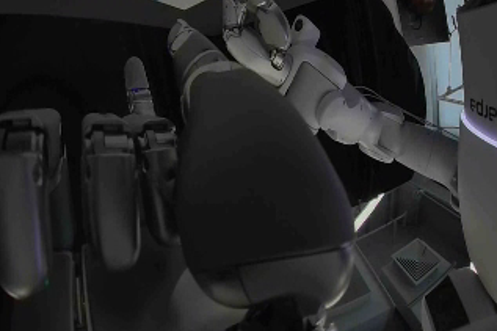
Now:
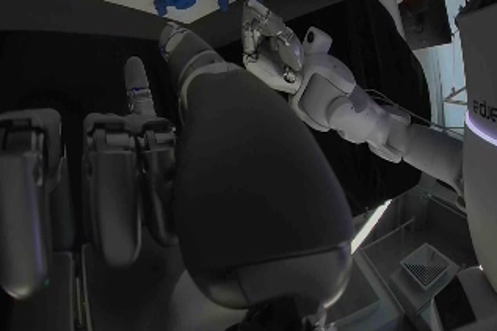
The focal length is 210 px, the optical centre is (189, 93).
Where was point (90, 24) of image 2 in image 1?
[84, 8]
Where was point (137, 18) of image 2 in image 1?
[132, 2]
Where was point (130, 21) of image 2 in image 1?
[126, 5]
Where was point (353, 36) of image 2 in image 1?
[350, 29]
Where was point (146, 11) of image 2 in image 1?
out of view
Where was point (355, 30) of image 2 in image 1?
[352, 23]
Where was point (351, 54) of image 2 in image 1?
[348, 47]
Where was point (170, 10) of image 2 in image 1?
out of view
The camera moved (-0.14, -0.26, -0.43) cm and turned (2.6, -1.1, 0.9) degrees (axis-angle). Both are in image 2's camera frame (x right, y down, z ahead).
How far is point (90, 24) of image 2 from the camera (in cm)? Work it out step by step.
Match in image 1: (84, 8)
Lens distortion: too large to triangulate
Estimated depth ≈ 33.2 cm
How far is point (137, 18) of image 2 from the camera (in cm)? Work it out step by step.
Match in image 1: (132, 2)
Lens distortion: too large to triangulate
Estimated depth ≈ 37.3 cm
